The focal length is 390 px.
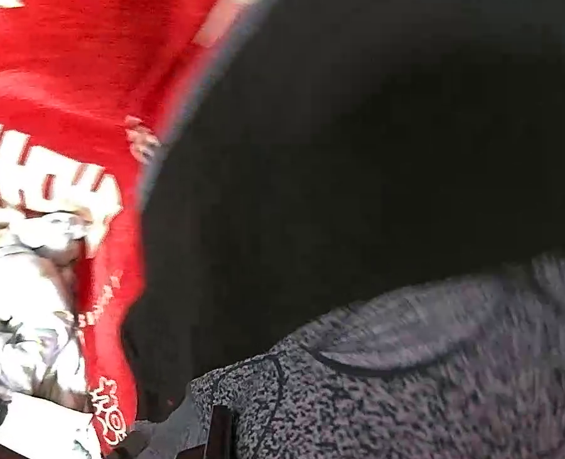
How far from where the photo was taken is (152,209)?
379 millimetres

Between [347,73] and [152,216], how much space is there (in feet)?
0.86

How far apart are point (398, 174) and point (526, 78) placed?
0.224 feet

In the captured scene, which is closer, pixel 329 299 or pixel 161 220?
pixel 329 299

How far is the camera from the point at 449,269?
5.26 inches

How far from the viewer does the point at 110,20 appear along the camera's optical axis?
33.3 cm

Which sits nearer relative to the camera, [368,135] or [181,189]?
[368,135]

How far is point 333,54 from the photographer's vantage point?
191mm

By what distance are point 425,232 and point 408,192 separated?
1.8cm

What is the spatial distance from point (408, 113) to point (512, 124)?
4.6cm

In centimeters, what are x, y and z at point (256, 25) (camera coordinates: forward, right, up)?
(25.9, -1.5, 15.3)

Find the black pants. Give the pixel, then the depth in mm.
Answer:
(439,113), 142 mm

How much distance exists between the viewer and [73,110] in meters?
0.47

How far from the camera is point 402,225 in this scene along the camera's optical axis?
15.1 cm

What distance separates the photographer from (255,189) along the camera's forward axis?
232 millimetres

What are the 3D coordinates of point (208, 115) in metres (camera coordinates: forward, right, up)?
(0.296, -0.056, 0.093)

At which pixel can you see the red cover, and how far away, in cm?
[31, 81], 39.6 cm

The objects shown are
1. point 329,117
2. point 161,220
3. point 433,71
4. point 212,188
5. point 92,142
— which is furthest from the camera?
point 92,142

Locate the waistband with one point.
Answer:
[471,395]

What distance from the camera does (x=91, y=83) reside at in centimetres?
41.4
